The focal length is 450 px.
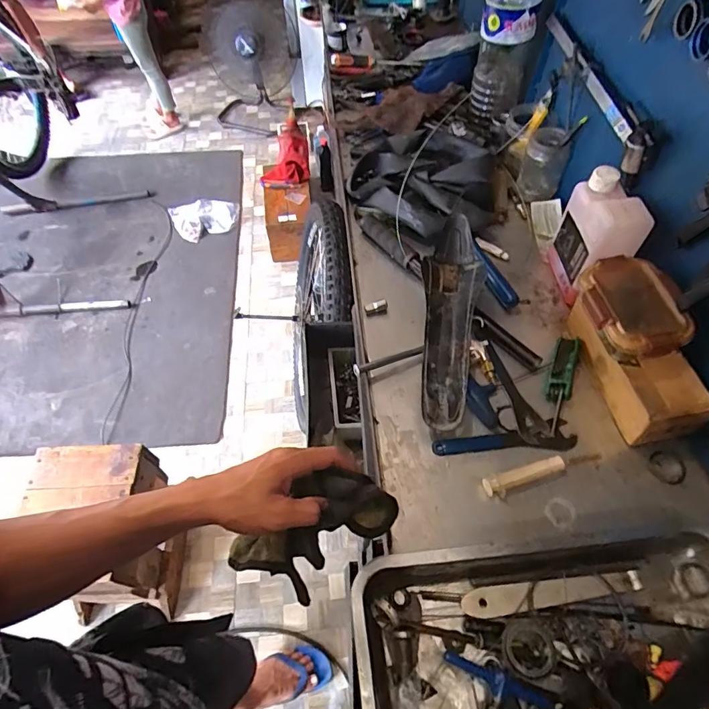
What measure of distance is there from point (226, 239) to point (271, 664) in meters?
1.593

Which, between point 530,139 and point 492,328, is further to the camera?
point 530,139

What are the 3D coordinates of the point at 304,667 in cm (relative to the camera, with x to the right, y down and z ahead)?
(-12.8, 80.0, 115.7)

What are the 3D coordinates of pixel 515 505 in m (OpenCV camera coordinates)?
(0.207, 0.194, 0.580)

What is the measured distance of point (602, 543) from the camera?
46.9 centimetres

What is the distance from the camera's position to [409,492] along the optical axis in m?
0.587

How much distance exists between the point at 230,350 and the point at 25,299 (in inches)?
35.24

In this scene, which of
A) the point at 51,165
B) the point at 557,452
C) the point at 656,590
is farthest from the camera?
the point at 51,165

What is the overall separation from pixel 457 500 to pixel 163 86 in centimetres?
256.4

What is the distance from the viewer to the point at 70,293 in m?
1.813

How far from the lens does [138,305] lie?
5.842 ft

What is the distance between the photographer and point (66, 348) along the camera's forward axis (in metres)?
1.714

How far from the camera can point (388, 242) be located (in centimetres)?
79.0

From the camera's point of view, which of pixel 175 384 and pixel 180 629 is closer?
pixel 180 629

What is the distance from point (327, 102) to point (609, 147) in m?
1.952

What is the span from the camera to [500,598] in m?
0.473

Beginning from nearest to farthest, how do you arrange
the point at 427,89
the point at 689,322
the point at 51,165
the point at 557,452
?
the point at 689,322
the point at 557,452
the point at 427,89
the point at 51,165

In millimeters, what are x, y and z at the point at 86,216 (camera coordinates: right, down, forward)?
(-1228, -630, 2069)

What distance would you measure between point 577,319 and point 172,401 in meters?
1.365

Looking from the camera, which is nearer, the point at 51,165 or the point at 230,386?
the point at 230,386

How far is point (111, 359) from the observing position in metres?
1.687

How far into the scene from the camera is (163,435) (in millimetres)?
1536

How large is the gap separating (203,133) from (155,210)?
59.8 centimetres
